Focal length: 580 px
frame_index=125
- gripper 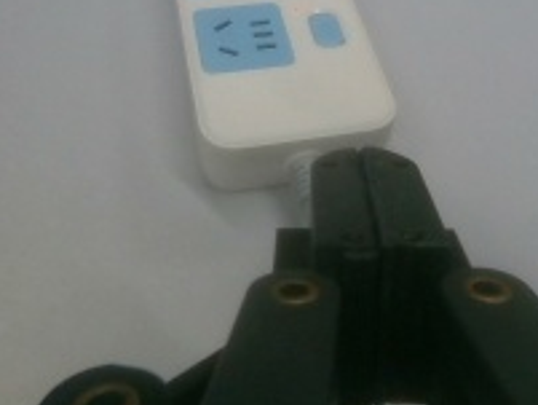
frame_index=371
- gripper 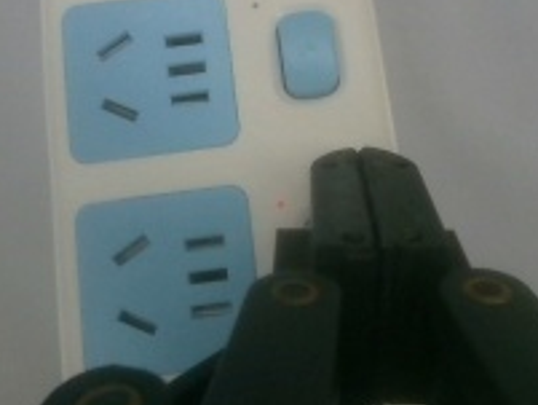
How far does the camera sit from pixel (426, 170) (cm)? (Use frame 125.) 22.7
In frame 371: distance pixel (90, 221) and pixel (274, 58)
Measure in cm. 4.9
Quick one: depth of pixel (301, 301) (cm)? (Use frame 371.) 7.1
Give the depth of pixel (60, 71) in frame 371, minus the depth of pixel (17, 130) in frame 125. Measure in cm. -10.7
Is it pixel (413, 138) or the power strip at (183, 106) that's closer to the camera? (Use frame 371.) power strip at (183, 106)
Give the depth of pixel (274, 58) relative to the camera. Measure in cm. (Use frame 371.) 11.9
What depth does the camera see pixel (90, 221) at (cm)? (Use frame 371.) 11.7
